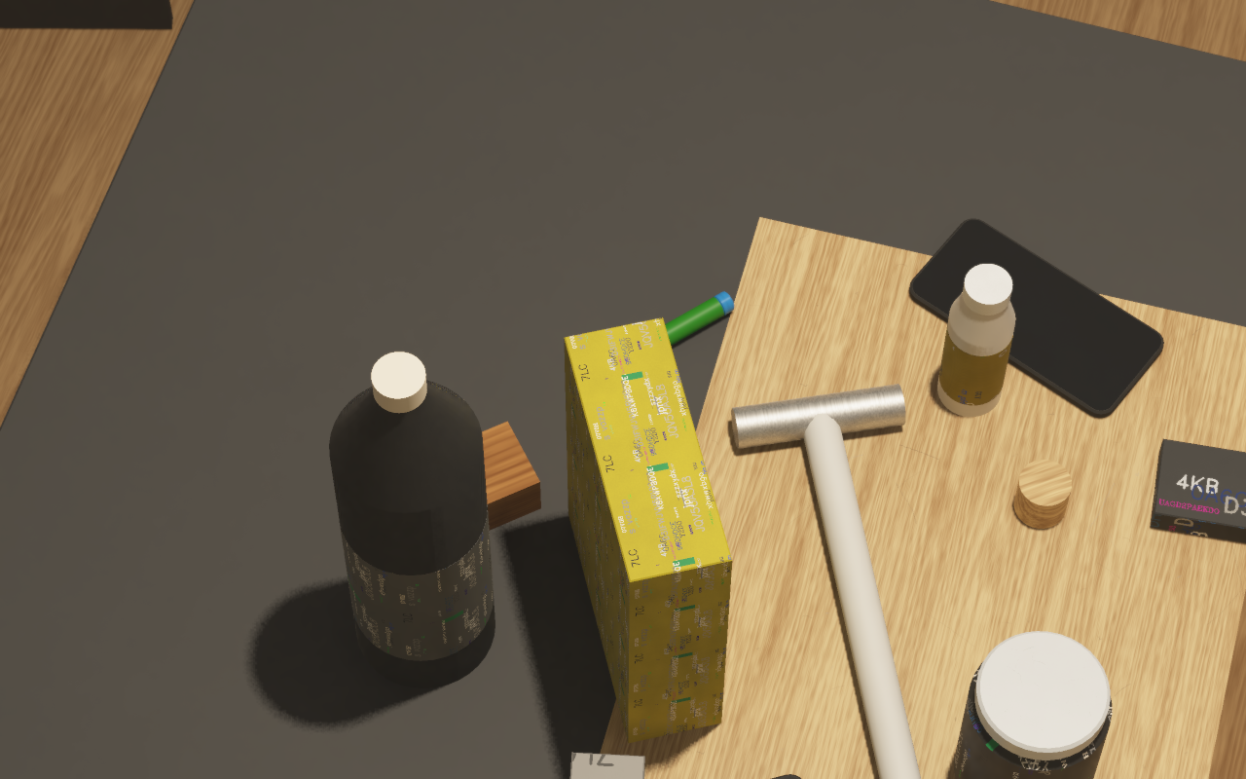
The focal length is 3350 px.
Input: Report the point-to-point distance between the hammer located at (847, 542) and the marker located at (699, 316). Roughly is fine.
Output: 0.2 m
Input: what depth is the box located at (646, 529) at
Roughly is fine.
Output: 1.9 m
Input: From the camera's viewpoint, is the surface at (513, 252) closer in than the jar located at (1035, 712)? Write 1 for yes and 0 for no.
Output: 0
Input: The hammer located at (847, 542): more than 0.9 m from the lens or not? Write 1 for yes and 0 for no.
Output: 1
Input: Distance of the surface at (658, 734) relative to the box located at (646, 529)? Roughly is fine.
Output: 0.2 m
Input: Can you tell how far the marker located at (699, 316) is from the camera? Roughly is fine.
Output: 2.2 m
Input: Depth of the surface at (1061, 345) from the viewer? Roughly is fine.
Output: 2.2 m
